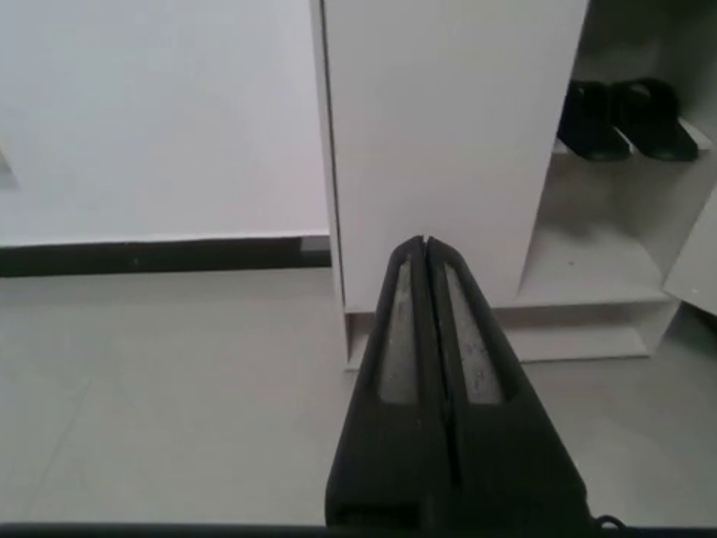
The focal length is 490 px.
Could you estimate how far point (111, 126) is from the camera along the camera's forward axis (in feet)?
2.554

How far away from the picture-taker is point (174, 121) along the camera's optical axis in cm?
77.4

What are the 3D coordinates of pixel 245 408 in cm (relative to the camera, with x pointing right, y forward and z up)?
(-16.7, 73.5, -20.8)

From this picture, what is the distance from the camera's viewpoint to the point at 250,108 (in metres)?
0.760

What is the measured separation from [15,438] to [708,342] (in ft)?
3.629

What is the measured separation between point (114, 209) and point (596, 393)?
2.829 ft

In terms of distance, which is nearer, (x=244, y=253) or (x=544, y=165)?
(x=544, y=165)

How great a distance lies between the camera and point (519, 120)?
49.9 cm

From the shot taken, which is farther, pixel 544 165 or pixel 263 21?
pixel 263 21

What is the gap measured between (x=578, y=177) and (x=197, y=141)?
2.126 ft

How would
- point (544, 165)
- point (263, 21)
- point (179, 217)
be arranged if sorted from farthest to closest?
point (179, 217)
point (263, 21)
point (544, 165)

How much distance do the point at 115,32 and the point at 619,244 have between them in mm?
815

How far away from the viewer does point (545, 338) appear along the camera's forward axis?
0.790 m

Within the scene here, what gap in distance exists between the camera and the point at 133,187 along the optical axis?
2.780ft

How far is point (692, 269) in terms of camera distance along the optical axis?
0.633 m

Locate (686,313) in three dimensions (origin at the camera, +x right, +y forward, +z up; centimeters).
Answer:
(59.0, 83.8, -7.9)

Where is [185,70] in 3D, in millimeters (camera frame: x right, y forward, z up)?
(-249, 724, 288)

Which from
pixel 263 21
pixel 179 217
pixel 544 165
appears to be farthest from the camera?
pixel 179 217

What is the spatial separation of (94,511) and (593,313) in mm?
802

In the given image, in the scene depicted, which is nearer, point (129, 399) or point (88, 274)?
point (129, 399)

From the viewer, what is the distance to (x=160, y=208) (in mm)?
877

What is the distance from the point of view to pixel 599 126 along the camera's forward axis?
612mm

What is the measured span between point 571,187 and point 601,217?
74 mm
